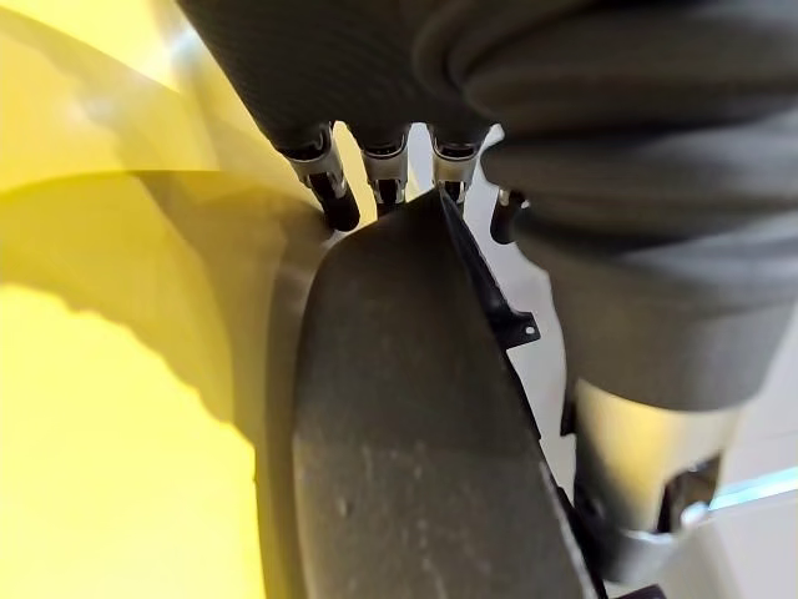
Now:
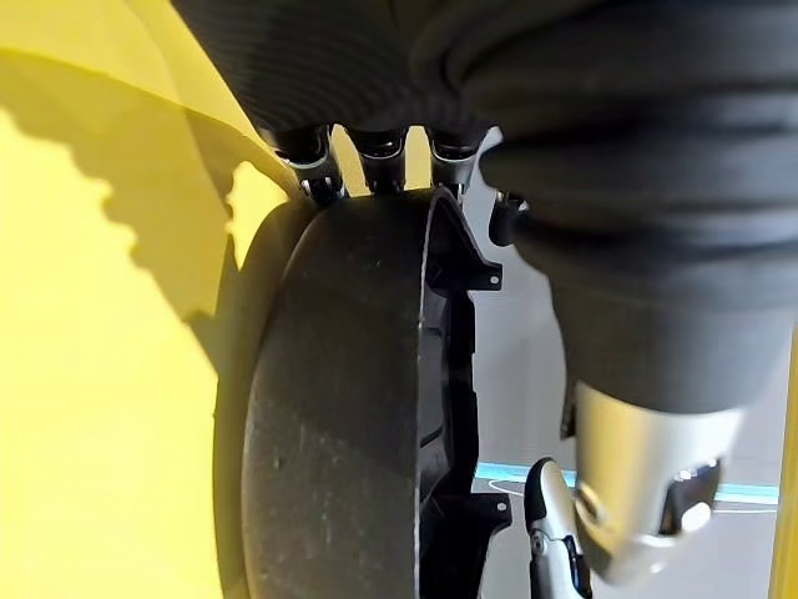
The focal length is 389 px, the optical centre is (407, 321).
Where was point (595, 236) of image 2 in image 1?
on the gripper
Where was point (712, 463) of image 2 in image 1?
on the gripper
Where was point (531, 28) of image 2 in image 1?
on the gripper
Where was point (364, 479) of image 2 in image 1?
moved
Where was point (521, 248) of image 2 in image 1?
on the gripper
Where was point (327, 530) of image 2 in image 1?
moved
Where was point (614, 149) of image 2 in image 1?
on the gripper
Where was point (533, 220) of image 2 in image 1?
on the gripper
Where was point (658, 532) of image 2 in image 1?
on the gripper
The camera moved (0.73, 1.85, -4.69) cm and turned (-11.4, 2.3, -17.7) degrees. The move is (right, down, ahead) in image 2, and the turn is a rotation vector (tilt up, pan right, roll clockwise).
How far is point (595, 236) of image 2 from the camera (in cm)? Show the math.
Match in image 1: it moves with the camera, so can't triangulate
Estimated depth ≈ 5.3 cm
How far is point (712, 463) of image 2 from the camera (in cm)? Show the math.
Match in image 1: it moves with the camera, so can't triangulate
Estimated depth ≈ 7.0 cm
